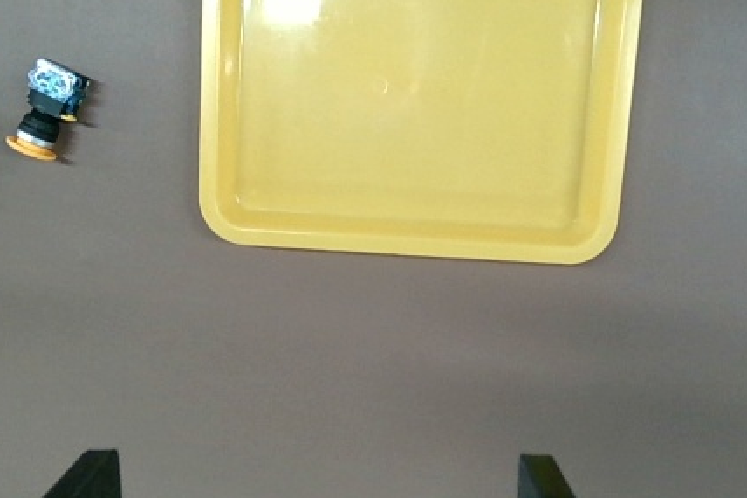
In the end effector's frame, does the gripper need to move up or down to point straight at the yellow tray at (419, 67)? Up.
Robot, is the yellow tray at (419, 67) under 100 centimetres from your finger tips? Yes.
